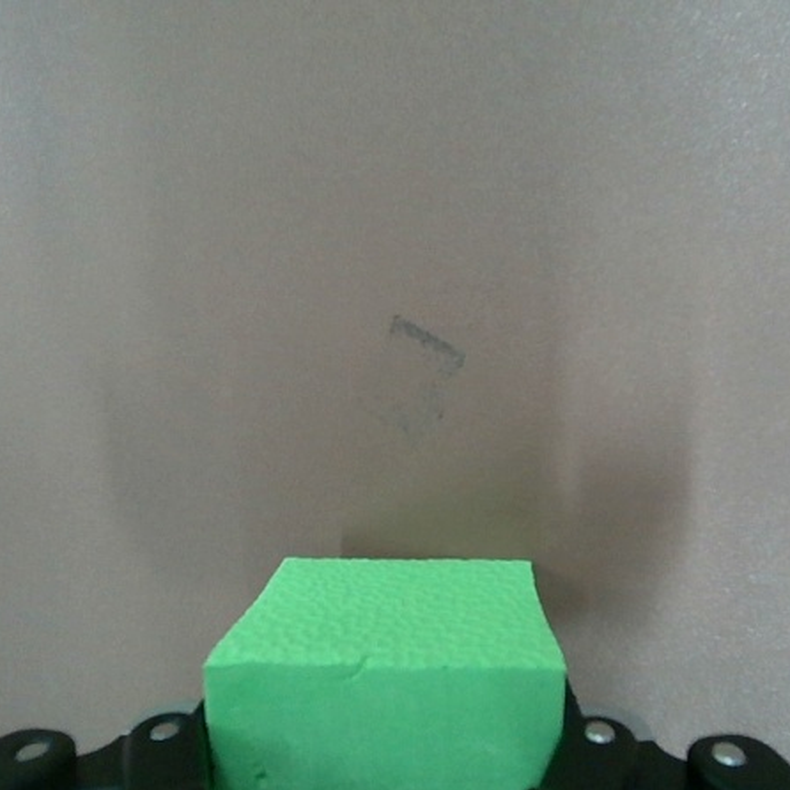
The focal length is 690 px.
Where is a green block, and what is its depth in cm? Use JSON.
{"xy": [385, 695], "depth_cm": 11.2}
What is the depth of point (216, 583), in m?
0.184
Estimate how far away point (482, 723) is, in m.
0.112
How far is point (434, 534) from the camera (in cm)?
17.0
